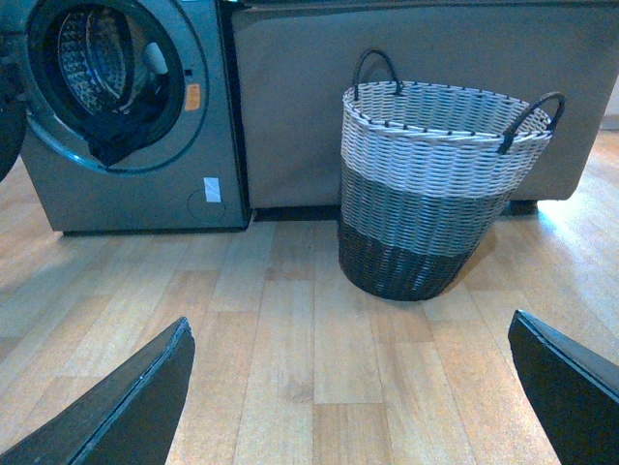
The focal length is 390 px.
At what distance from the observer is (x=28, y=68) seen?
35.10 inches

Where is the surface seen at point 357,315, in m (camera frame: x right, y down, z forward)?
(0.108, 0.178, 0.878)

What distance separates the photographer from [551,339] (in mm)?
88

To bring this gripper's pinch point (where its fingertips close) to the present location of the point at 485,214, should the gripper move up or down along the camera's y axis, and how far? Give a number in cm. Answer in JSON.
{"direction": "up", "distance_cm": 6.8}

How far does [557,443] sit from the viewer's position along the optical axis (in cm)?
8.3

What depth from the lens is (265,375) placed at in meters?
0.744

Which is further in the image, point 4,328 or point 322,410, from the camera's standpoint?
point 4,328

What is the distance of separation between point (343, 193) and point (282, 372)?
0.399m

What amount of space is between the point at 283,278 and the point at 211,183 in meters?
0.339

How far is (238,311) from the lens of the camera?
89.6cm

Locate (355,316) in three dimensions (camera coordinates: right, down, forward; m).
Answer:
(0.103, 0.179, 0.875)

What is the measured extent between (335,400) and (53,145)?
96.1 centimetres

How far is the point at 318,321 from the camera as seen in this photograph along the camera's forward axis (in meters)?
0.864

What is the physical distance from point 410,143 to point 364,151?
89mm

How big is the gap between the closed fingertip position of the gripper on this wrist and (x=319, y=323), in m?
0.780

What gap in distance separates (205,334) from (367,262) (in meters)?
0.394

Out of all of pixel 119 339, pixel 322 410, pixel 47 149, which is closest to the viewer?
pixel 322 410

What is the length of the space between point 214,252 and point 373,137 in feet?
1.919

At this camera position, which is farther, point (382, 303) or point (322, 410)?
point (382, 303)

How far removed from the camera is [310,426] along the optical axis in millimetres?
647

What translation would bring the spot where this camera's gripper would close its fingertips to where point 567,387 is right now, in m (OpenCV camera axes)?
(0.046, 0.009, -0.020)

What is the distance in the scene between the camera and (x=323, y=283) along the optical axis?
971 millimetres

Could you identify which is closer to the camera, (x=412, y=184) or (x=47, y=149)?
(x=412, y=184)

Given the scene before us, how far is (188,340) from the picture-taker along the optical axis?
0.315 feet

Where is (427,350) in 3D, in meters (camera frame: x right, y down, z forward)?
(0.240, 0.231, 0.785)

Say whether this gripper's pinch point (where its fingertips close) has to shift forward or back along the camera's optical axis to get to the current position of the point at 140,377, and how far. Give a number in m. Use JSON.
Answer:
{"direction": "back", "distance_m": 0.024}

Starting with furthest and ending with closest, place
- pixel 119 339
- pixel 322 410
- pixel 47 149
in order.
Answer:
1. pixel 47 149
2. pixel 119 339
3. pixel 322 410
